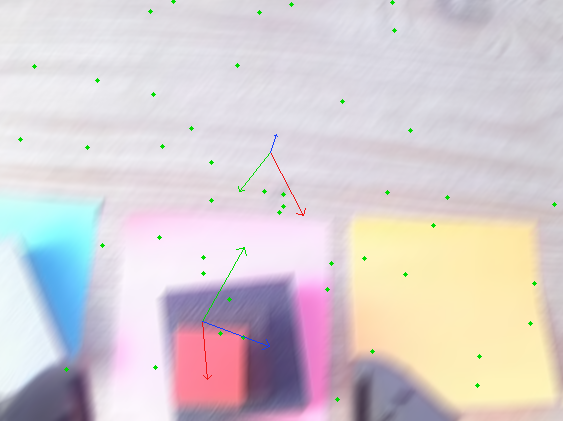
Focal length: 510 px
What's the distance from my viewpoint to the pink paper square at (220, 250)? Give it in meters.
0.32
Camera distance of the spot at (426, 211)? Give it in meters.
0.33
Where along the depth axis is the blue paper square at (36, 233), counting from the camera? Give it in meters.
0.31
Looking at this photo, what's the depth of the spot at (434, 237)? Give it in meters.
0.33
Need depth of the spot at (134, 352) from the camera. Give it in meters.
0.30
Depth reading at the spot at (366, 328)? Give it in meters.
0.31
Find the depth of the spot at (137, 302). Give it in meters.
0.31
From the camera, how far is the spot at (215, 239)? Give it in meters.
0.32
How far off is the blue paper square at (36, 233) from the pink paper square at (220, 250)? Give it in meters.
0.11
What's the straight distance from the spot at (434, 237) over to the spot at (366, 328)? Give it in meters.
0.07
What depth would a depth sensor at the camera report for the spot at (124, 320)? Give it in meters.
0.30
